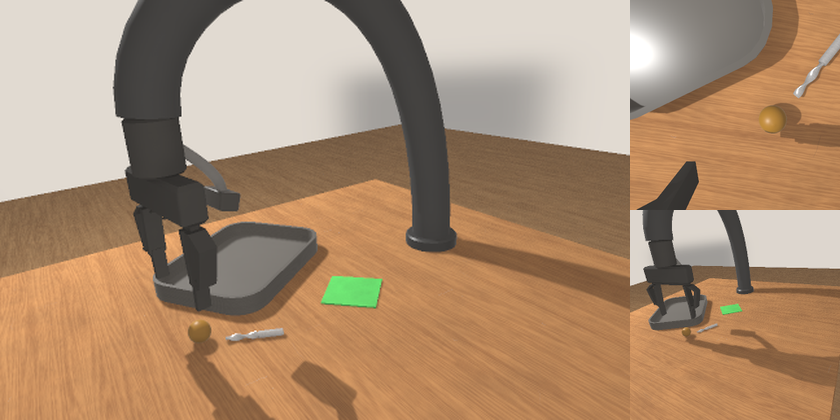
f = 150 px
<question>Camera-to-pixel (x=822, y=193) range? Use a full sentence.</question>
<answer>The camera sees pixel (x=822, y=193) at a depth of 0.192 meters.</answer>
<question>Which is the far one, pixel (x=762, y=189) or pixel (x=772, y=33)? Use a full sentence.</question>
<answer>Between pixel (x=762, y=189) and pixel (x=772, y=33), the more distant from the lens is pixel (x=762, y=189).</answer>
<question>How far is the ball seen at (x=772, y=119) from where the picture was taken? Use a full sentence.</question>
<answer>The range from the camera to the ball seen at (x=772, y=119) is 0.141 meters.</answer>
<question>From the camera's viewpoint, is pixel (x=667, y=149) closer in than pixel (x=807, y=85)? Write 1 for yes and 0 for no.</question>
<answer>0</answer>
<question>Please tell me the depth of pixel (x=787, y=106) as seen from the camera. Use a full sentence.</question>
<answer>In this image, the depth of pixel (x=787, y=106) is roughly 0.163 meters.</answer>
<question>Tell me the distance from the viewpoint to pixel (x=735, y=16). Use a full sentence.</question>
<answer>Pixel (x=735, y=16) is at a depth of 0.143 meters.</answer>
